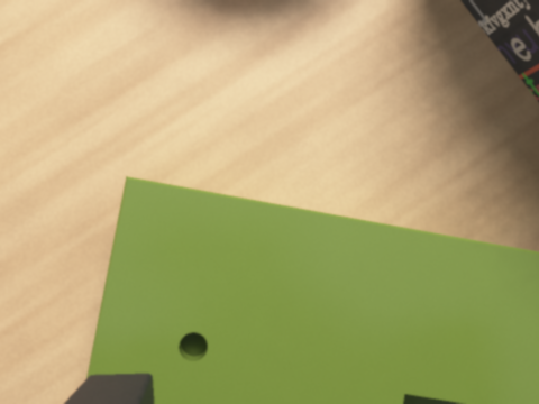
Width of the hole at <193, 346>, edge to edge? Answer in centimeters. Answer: 0.5
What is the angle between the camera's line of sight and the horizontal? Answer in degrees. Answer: 85
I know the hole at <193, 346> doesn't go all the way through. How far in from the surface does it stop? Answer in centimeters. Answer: 0.7
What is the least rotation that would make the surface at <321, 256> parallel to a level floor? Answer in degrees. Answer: 0
